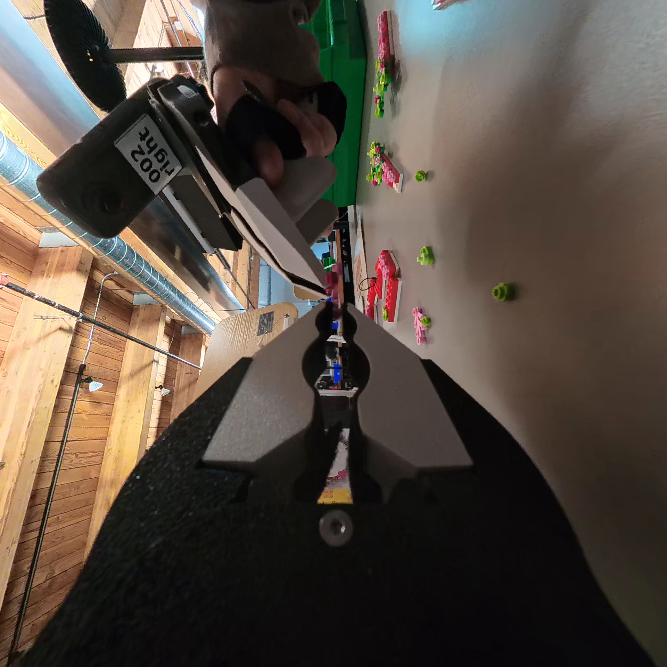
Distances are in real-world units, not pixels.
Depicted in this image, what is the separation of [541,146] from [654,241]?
52 millimetres

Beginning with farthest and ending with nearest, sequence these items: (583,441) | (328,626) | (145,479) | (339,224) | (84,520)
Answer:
(84,520) > (339,224) > (583,441) > (145,479) > (328,626)

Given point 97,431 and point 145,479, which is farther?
point 97,431

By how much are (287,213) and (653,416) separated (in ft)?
0.504

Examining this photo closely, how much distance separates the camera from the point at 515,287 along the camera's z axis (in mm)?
110

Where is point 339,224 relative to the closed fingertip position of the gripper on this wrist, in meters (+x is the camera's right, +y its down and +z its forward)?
(0.017, -0.319, 0.710)

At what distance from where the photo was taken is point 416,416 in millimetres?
75

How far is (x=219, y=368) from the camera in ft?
2.087

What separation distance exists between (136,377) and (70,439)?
2.825 feet

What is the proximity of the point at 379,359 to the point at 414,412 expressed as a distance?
0.024m

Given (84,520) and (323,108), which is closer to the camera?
(323,108)

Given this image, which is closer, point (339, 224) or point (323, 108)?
point (323, 108)

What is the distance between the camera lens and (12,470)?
1962mm

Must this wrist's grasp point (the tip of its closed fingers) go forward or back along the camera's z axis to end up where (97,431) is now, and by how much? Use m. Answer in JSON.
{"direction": "forward", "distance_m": 2.921}

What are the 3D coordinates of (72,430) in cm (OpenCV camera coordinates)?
(-258.9, 96.5, 277.1)

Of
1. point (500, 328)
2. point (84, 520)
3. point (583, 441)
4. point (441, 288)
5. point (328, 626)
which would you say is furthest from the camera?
point (84, 520)

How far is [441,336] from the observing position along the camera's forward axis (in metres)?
0.184

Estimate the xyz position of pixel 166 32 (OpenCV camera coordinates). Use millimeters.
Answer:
(-2747, -4944, 4596)

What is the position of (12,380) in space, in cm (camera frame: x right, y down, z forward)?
(-247.2, 36.3, 215.6)

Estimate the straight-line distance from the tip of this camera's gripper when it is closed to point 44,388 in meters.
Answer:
3.041

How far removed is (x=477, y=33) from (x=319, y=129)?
9.5 cm

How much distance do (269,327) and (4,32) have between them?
7.806 feet

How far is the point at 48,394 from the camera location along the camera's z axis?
2.191 meters

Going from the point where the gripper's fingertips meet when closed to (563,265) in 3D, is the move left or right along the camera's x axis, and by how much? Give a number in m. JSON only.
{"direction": "right", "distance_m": 0.071}

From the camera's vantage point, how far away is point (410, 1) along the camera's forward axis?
21.5 cm

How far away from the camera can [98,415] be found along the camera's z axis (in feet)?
10.117

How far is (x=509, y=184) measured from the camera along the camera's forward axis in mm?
111
